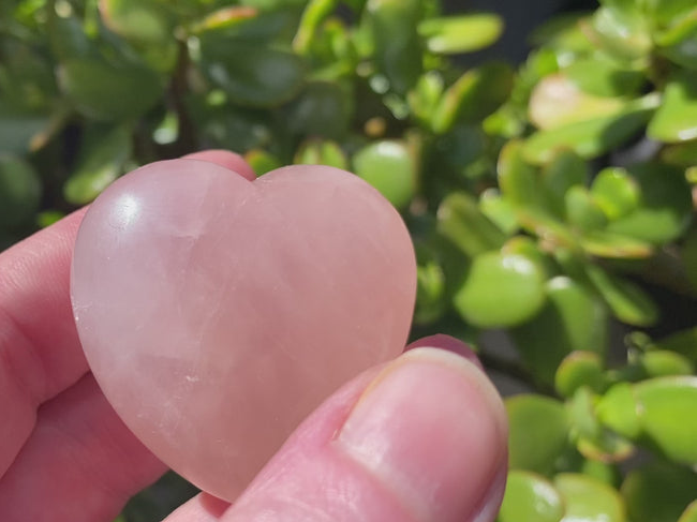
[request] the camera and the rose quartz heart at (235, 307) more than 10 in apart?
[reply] no
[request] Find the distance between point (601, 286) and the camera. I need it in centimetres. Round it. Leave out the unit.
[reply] 22
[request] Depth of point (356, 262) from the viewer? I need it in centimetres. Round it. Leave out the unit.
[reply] 18
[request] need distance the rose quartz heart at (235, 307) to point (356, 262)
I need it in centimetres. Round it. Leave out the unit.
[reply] 2
